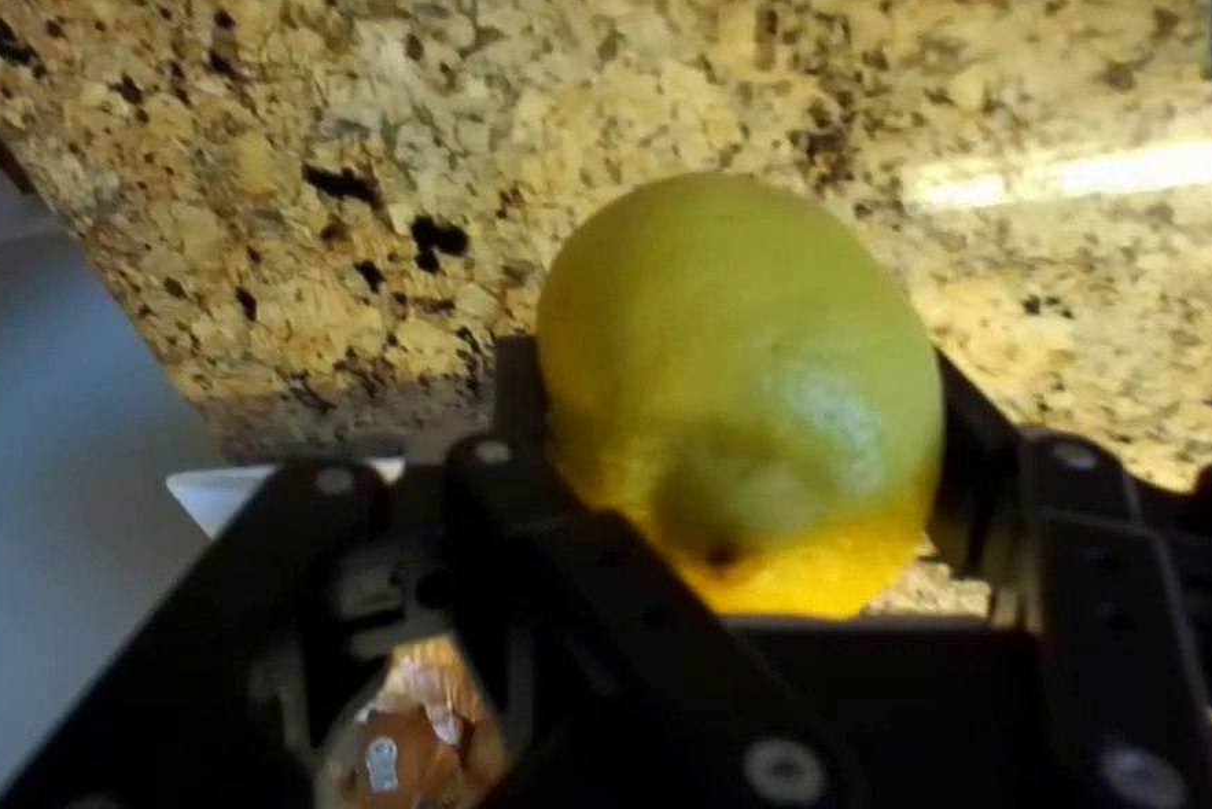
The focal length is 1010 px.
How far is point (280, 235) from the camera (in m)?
0.405
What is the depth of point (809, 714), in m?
0.074
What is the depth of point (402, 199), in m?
0.375
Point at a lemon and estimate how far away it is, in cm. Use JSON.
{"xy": [740, 364], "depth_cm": 12.6}
